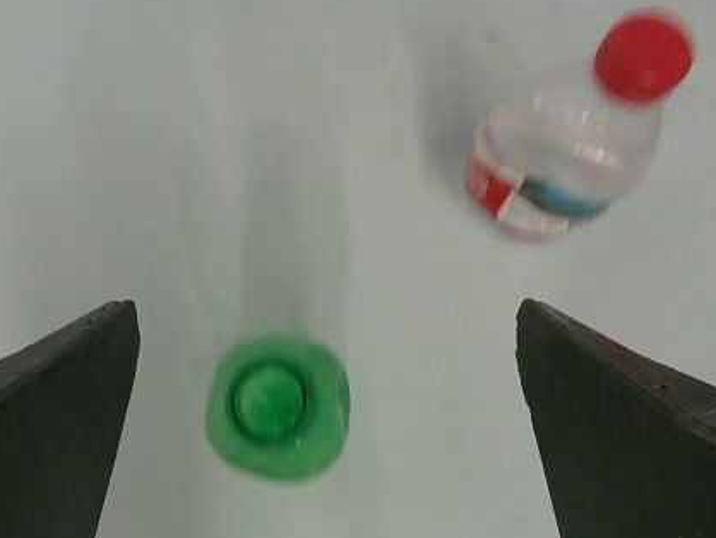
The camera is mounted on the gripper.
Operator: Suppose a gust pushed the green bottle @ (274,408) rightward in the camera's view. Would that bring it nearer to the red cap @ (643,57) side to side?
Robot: Yes.
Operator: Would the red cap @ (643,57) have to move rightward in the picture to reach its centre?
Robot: No.
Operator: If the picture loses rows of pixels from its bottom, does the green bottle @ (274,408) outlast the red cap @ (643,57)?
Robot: No.
